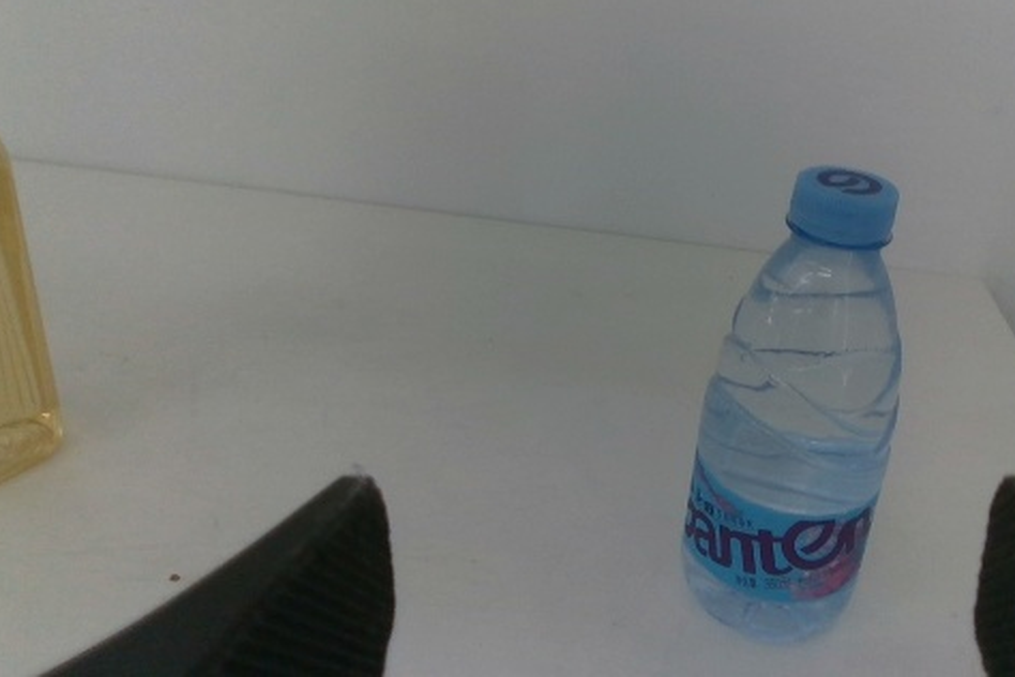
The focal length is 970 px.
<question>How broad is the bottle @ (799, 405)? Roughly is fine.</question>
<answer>Approximately 6 cm.</answer>
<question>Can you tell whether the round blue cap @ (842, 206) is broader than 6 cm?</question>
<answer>No</answer>
